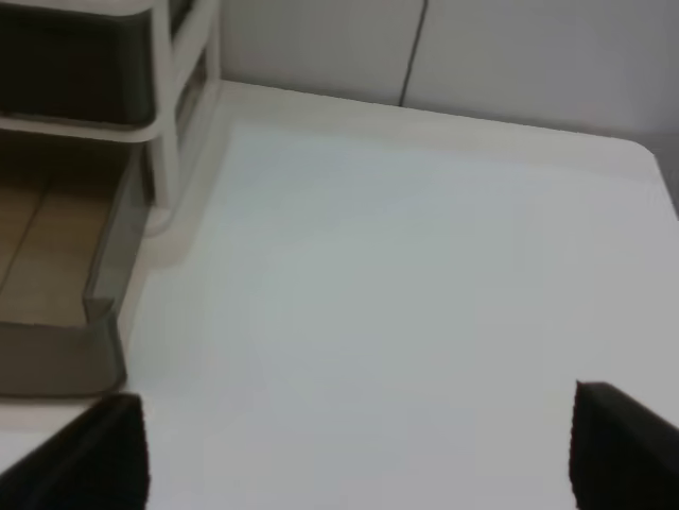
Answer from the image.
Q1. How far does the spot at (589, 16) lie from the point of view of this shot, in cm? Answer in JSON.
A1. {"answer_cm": 56.7}

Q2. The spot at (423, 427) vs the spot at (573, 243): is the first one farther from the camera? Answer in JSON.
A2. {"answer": false}

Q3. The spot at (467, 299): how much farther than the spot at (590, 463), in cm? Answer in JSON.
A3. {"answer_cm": 37.9}

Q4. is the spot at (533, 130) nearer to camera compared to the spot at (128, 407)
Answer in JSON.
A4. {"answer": false}

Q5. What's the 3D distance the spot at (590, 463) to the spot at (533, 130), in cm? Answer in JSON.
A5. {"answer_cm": 57.4}

